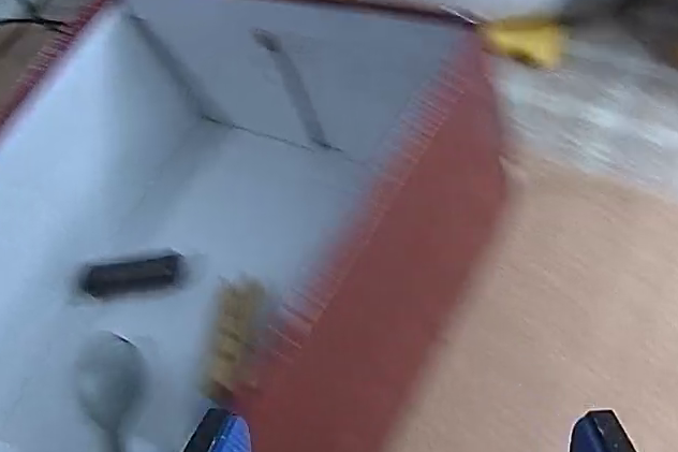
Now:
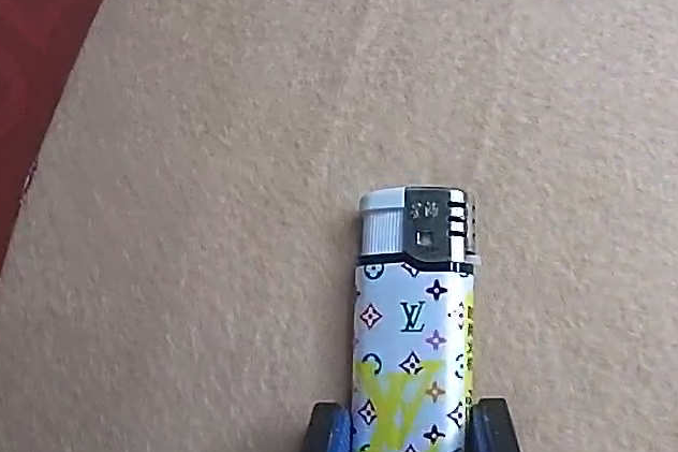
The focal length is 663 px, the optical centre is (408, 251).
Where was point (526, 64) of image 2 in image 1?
out of view
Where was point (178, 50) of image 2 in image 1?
[553, 294]
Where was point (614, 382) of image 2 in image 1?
out of view
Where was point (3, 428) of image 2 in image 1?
out of view
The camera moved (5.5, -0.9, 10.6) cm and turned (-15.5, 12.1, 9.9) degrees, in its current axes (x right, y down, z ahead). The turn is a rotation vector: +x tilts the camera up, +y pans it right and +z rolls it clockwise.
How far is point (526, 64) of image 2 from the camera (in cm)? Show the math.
Same point in image 1: out of view, so can't triangulate
Depth ≈ 14.2 cm
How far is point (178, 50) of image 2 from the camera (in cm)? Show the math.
Same point in image 1: (553, 294)
Lens distortion: too large to triangulate
Depth ≈ 15.1 cm
